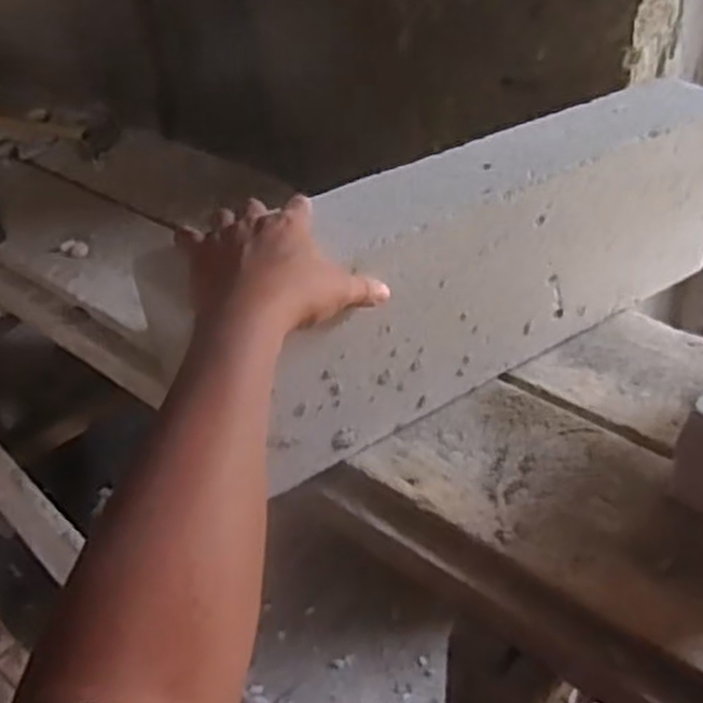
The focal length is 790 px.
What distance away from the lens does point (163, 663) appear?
33.2 centimetres

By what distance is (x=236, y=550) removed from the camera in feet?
1.297

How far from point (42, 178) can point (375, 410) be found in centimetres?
73.8

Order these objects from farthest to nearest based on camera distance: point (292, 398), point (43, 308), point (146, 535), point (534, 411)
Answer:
point (43, 308) → point (534, 411) → point (292, 398) → point (146, 535)

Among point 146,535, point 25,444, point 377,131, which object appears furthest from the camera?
point 25,444

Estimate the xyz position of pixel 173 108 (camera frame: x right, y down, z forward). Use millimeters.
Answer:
(-361, -498, 1672)

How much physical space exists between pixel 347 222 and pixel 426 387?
0.170 meters

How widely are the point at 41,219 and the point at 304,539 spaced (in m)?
0.978

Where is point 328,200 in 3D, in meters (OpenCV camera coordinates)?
(-0.018, -0.122, 0.647)

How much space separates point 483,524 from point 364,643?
1.171 meters

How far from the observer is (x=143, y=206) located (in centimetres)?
108.9

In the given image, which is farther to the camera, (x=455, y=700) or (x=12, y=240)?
(x=12, y=240)

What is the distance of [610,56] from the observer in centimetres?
91.9

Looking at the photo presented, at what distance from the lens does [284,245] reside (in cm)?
52.4

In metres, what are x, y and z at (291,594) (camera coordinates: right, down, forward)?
(-0.127, 0.529, 1.741)

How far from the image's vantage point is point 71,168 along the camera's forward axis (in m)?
1.204

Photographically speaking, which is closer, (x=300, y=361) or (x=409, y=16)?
(x=300, y=361)

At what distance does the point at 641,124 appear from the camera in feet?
2.313

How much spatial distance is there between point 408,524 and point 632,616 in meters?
0.185

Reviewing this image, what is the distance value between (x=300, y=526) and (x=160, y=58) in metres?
1.024

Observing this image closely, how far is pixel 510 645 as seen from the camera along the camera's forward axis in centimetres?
57.6

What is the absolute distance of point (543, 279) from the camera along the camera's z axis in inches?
28.22

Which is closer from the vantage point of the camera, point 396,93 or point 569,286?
point 569,286
